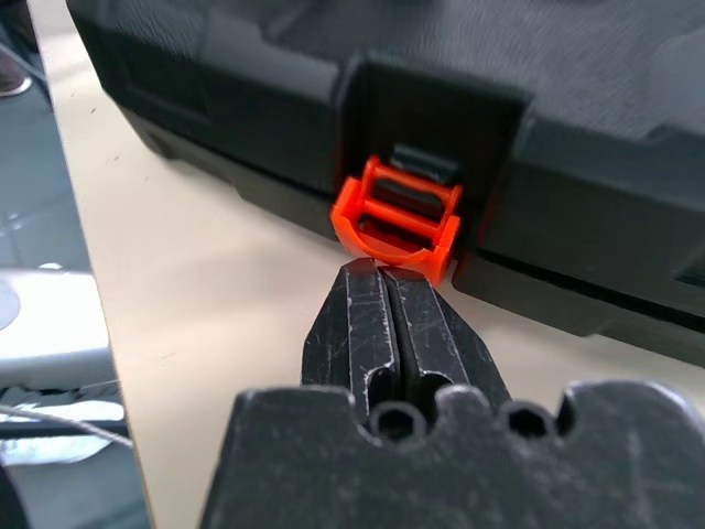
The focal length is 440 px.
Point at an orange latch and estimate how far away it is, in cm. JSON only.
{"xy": [356, 204], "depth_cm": 10.6}
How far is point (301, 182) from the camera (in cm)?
11.8
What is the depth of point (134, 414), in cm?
12.0
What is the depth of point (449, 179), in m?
0.098
